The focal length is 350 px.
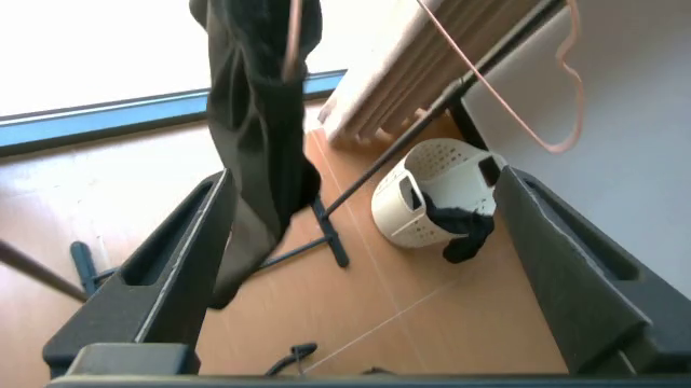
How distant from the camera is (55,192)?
1109 millimetres

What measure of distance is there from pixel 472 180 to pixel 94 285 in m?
1.36

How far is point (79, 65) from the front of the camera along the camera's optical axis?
1111mm

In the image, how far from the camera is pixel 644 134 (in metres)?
1.25

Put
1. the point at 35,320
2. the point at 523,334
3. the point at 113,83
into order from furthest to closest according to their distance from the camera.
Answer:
the point at 523,334 > the point at 113,83 > the point at 35,320

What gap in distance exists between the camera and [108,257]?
3.583ft

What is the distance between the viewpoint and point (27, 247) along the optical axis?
40.56 inches

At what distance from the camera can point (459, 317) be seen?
1.43 m

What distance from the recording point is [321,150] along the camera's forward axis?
1527 millimetres

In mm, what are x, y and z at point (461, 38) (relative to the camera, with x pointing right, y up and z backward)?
(376, 492, -1098)

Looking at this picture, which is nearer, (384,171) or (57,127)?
(57,127)

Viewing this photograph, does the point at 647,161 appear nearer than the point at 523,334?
Yes

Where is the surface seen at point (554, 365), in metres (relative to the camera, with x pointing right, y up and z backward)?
(0.919, -0.745, -1.501)

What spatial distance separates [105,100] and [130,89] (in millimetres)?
89

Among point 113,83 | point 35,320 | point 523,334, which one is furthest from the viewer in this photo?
point 523,334

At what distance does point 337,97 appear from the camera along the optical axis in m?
1.42

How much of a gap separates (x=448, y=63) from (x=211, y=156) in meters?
0.93

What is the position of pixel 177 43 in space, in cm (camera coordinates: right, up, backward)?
(-55.9, 51.4, -118.6)

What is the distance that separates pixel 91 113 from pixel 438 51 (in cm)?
118.8

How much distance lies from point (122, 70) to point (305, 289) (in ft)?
3.25

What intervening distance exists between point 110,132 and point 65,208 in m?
0.29

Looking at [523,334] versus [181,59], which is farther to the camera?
[523,334]

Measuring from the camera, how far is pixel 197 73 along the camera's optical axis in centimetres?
134.6
